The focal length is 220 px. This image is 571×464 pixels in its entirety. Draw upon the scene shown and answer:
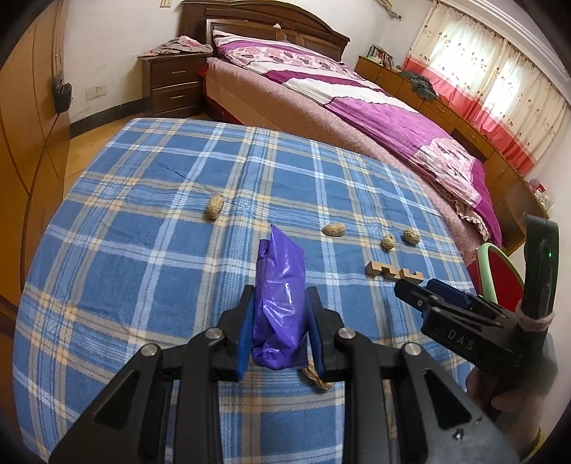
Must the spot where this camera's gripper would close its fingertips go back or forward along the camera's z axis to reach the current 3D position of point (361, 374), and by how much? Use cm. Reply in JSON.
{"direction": "back", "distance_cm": 7.5}

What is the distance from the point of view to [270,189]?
0.239m

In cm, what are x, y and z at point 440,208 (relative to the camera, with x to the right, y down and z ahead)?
(52.0, -9.0, 58.6)

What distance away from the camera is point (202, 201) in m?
0.204

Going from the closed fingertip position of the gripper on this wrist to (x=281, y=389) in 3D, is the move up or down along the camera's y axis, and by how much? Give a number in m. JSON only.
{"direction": "down", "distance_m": 0.070}

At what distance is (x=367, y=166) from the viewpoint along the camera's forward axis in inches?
13.57

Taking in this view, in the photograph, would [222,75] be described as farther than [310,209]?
Yes

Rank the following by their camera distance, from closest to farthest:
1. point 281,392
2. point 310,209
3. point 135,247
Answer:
1. point 281,392
2. point 135,247
3. point 310,209

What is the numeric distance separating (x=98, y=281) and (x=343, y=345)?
179mm

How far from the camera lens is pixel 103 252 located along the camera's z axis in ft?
0.462

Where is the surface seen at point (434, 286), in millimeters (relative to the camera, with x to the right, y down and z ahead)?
(169, 56, 197)

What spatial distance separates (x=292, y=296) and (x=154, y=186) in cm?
18.6

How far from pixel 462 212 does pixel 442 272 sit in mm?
523

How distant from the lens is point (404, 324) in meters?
0.178

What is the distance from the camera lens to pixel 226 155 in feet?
0.844

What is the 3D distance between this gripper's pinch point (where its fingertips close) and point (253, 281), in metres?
0.045

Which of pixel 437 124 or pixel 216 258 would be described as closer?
pixel 216 258

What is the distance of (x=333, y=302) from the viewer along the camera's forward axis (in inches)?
6.92

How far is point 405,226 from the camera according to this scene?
0.274 metres

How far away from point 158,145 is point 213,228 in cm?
16.2

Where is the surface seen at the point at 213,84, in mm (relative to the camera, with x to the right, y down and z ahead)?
(-461, -994, 1137)

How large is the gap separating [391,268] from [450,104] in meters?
3.430

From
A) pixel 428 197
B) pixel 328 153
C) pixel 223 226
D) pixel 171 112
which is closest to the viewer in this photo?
pixel 223 226

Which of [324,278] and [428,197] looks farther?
[428,197]

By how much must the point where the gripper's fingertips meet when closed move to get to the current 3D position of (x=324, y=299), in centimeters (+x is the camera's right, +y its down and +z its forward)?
(3.4, 1.8, 4.5)

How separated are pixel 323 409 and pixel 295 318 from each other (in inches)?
3.53

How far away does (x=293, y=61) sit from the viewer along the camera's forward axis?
51.53 inches
